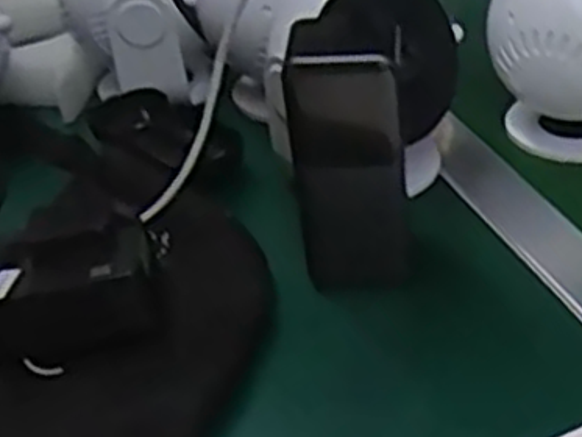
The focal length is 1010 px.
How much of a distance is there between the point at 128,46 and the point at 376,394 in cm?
32.2

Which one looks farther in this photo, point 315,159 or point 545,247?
point 545,247

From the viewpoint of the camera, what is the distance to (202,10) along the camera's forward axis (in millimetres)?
673

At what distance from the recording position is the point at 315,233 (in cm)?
50.6

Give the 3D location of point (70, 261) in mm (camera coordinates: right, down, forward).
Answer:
(-103, 21, 498)

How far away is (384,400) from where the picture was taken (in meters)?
0.455

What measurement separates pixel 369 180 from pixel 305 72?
60 millimetres

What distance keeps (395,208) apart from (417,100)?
101 millimetres

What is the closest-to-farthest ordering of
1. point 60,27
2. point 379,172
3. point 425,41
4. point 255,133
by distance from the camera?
point 379,172, point 425,41, point 255,133, point 60,27

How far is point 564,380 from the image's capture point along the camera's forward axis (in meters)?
0.451

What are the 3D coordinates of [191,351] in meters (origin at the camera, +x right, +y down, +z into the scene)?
(-0.046, 0.063, 0.486)

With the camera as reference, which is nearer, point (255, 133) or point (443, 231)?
point (443, 231)

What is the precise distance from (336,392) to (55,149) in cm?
27.5

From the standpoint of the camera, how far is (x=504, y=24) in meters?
0.588

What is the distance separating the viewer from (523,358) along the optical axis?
46.9 centimetres

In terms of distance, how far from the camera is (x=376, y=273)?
50.9 cm

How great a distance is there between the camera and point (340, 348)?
48.8cm

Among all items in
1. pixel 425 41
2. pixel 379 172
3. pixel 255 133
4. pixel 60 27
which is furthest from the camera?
pixel 60 27

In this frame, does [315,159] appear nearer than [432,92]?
Yes

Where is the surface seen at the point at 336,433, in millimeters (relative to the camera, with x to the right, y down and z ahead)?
(20, 94, 442)

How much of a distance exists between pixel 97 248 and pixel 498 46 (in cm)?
26.6

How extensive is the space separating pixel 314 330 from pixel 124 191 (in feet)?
0.420

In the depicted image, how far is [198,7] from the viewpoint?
67.1 cm
